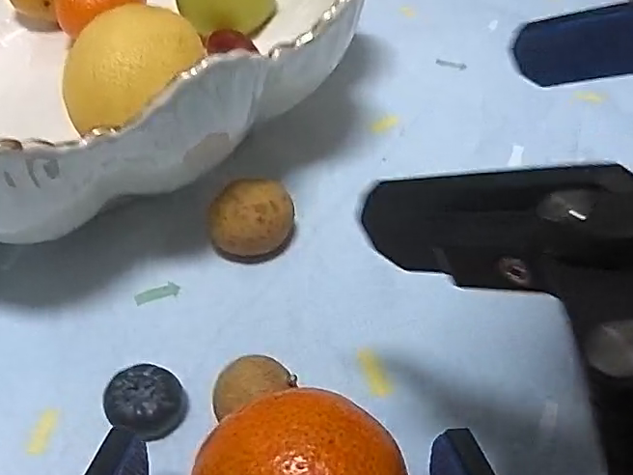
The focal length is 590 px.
### For a viewer looking at a mirror reflection of this photo, which item sits on the left-hand side, the larger brown fruit at (253,218) or the blueberry?
The larger brown fruit

### Should I tell a person facing the camera to turn to their left from the larger brown fruit at (253,218) to find the blueberry?
No

